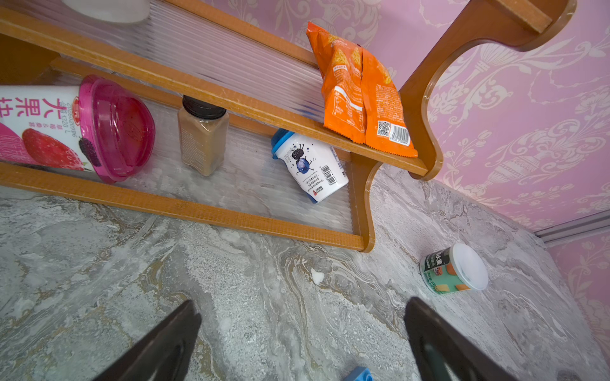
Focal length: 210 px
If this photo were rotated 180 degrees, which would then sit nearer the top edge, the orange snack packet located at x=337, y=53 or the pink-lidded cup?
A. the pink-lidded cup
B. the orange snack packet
A. the pink-lidded cup
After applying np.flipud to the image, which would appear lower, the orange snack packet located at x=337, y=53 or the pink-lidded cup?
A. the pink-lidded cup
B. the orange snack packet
B. the orange snack packet
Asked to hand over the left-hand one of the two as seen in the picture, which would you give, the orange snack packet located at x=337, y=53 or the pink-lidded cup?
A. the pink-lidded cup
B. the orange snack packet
A. the pink-lidded cup
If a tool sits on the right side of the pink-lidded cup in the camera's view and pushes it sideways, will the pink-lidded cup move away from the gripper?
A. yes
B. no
A. yes
